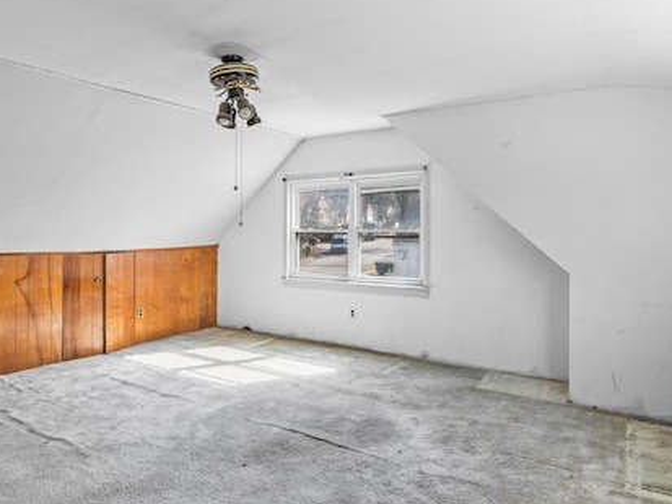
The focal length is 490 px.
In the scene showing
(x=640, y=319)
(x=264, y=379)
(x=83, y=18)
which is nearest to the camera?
(x=83, y=18)

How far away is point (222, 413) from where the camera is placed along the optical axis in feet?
10.9

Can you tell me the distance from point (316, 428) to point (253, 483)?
28.1 inches

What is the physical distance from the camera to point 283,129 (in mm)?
4724

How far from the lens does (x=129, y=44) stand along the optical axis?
99.0 inches

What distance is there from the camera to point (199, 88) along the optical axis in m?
3.32

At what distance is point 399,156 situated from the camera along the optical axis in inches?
186

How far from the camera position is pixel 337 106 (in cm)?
382

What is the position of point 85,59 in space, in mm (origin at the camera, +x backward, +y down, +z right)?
(-2732, -1108, -1439)

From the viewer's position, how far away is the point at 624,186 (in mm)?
3272

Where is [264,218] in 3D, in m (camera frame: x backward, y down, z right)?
(-5.72, -0.40, -0.85)

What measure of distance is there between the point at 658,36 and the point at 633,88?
98 centimetres

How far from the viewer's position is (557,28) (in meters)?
2.26

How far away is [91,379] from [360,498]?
272 centimetres

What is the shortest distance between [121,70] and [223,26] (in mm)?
1035

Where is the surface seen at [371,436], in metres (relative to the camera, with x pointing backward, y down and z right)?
(-3.00, 1.11, 0.21)

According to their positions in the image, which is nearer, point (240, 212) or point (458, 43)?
point (458, 43)

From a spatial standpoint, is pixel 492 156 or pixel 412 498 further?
pixel 492 156

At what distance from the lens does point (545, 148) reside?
342cm

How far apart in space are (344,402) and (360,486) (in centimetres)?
113

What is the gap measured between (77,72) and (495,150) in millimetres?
2887

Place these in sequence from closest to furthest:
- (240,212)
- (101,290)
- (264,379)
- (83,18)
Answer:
1. (83,18)
2. (264,379)
3. (101,290)
4. (240,212)

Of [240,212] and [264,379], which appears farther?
[240,212]
